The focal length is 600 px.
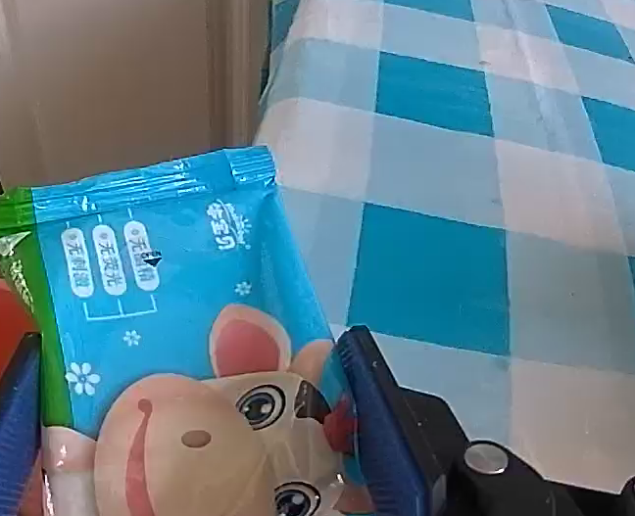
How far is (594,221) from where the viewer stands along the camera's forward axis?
0.234 meters

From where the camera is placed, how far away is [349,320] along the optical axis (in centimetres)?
19.1

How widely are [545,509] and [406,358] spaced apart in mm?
111

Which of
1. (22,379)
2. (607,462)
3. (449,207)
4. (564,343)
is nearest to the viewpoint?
(22,379)

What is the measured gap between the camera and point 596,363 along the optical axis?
191mm

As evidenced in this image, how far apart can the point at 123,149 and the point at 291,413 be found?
0.602 m

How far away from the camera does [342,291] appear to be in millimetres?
197

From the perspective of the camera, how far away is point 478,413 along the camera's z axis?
175 millimetres

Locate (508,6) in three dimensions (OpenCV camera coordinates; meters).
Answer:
(0.130, -0.157, 0.354)

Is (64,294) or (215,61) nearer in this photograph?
(64,294)

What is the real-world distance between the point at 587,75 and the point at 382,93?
0.447ft

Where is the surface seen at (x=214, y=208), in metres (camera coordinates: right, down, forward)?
(-0.024, -0.012, 0.137)

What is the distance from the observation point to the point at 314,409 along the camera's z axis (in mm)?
114

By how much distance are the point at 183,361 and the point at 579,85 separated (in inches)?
11.01

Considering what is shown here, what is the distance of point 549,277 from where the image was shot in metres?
0.213

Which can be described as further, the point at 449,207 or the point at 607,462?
the point at 449,207

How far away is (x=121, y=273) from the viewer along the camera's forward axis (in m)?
0.122

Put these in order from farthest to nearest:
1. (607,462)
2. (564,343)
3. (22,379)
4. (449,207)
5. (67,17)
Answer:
(67,17) → (449,207) → (564,343) → (607,462) → (22,379)

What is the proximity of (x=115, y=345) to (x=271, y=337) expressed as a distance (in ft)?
0.103

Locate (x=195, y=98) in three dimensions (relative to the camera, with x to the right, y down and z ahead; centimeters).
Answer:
(-12.2, -16.3, 58.7)

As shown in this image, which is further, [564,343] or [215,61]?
[215,61]

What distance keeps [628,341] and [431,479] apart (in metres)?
0.153

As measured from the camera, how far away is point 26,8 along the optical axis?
1.681ft
